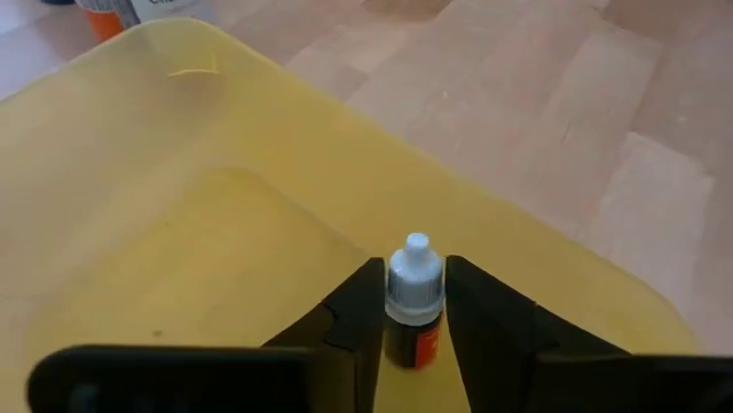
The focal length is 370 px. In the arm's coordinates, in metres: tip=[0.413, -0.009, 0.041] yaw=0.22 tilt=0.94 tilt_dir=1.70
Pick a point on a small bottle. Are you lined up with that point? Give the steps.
Small bottle: pixel (409, 312)
Spot straight below the gripper: (403, 275)
Offset right in the picture ≈ 0.000 m
Offset up in the picture ≈ -0.014 m
Picture right, in the arm's axes = (cos(yaw), sin(yaw)) = (cos(0.22), sin(0.22)) = (0.976, 0.218)
Picture up, in the arm's axes = (-sin(yaw), cos(yaw)) = (-0.218, 0.976)
Move = offset right × picture right + offset up × picture up = 0.000 × (0.976, 0.218) + (-0.014) × (-0.218, 0.976) = (0.003, -0.014) m
Target = tip + move = (0.413, -0.009) + (0.003, -0.014) = (0.416, -0.023) m
Distance to move = √(0.003² + (-0.014)²) = 0.014 m
Lined up (within 0.02 m)? 0.014 < 0.02, so yes
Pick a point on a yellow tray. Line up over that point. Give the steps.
Yellow tray: pixel (172, 230)
Spot straight below the gripper: (403, 275)
Offset right in the picture ≈ -0.089 m
Offset up in the picture ≈ 0.035 m
Picture right, in the arm's axes = (cos(yaw), sin(yaw)) = (cos(0.22), sin(0.22)) = (0.976, 0.218)
Picture up, in the arm's axes = (-sin(yaw), cos(yaw)) = (-0.218, 0.976)
Move = offset right × picture right + offset up × picture up = -0.089 × (0.976, 0.218) + 0.035 × (-0.218, 0.976) = (-0.094, 0.015) m
Target = tip + move = (0.413, -0.009) + (-0.094, 0.015) = (0.319, 0.006) m
Distance to move = √((-0.094)² + 0.015²) = 0.095 m
Lined up already (within 0.02 m)? 0.095 ≥ 0.02, so no
